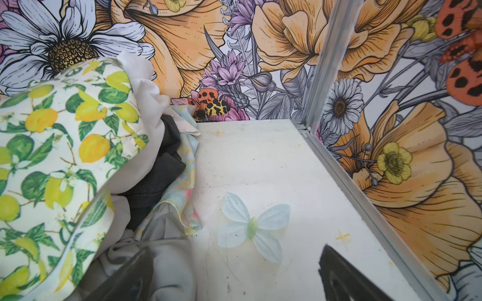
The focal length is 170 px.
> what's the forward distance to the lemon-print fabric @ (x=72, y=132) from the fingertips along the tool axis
Roughly 0.07m
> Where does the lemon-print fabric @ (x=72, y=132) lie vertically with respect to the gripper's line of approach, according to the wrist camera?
Up: 0.04m
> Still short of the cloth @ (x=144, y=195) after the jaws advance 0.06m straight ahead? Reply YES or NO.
YES
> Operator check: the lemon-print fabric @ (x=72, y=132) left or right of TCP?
Left
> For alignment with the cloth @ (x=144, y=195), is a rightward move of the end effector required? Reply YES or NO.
NO
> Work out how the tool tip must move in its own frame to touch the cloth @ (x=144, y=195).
Left: 0.11m, then down: 0.04m, then forward: 0.11m
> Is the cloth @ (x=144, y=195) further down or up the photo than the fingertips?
Up
